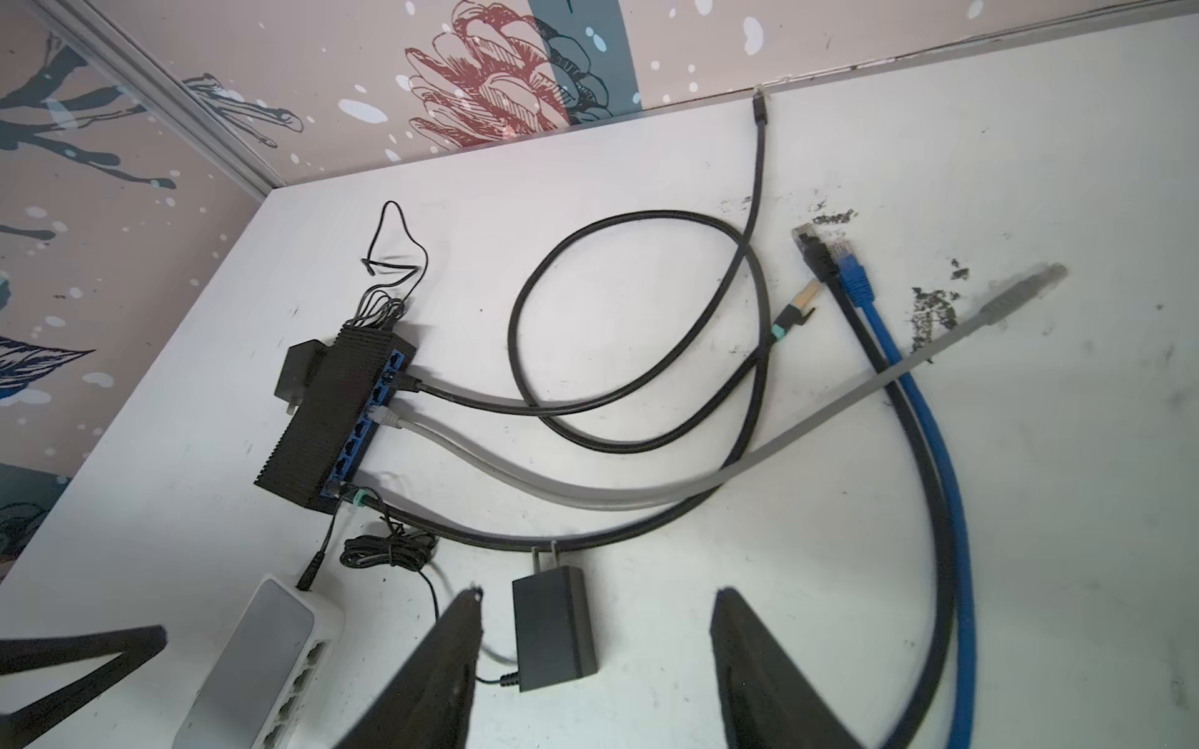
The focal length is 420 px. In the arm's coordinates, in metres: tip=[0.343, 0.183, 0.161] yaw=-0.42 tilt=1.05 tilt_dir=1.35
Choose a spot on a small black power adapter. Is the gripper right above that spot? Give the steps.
Small black power adapter: pixel (556, 636)
Going straight down, the gripper lands at: (688, 626)
Error right in the picture ≈ -0.063 m
Error up in the picture ≈ -0.003 m
Picture right, in the arm's axes = (cos(yaw), sin(yaw)) = (cos(-0.42), sin(-0.42)) = (0.913, -0.408)
Picture up, in the arm's axes = (-sin(yaw), cos(yaw)) = (0.408, 0.913)
Move = error right × picture right + error up × picture up = -0.063 × (0.913, -0.408) + (-0.003) × (0.408, 0.913) = (-0.059, 0.023) m
Target = tip + move = (0.343, 0.183) + (-0.059, 0.023) = (0.284, 0.206) m
Length of the move = √((-0.059)² + 0.023²) = 0.063 m
Lined up (within 0.02 m)? 0.063 ≥ 0.02, so no
